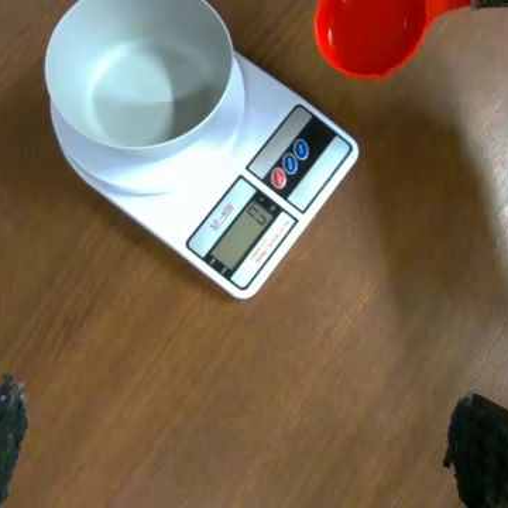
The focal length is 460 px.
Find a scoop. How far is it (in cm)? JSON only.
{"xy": [367, 30], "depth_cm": 24.8}
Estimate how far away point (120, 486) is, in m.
0.321
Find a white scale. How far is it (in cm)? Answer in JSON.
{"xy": [226, 198], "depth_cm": 33.8}
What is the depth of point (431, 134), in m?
0.374
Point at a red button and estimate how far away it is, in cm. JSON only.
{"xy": [280, 178], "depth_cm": 34.5}
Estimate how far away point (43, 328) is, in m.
0.341
